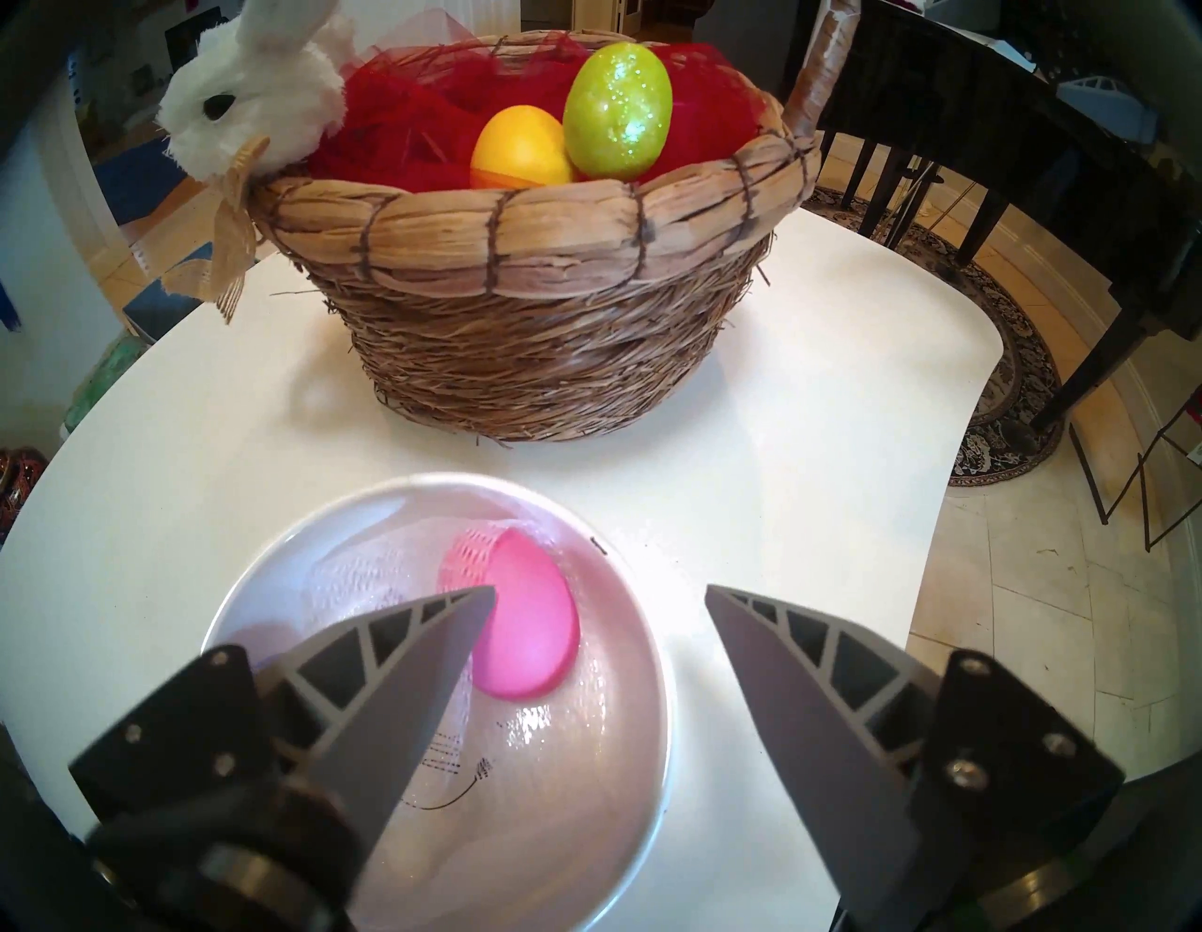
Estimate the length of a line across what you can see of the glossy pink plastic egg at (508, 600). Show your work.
True span ≈ 5.5 cm
Endpoints: (480, 526), (544, 694)
Span in pixels = sqrt((544 - 480)^2 + (694 - 526)^2) = 180 px
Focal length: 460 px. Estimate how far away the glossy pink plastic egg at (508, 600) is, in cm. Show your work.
Distance from the camera = focal length * true span / span in pixels = 460 * 5.5 / 180 = 14.1 cm
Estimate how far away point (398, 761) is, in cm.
7.6
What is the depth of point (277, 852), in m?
0.041
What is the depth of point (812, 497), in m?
0.215
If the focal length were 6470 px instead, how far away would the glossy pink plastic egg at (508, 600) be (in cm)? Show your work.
Distance from the camera = focal length * true span / span in pixels = 6470 * 5.5 / 180 = 197.7 cm
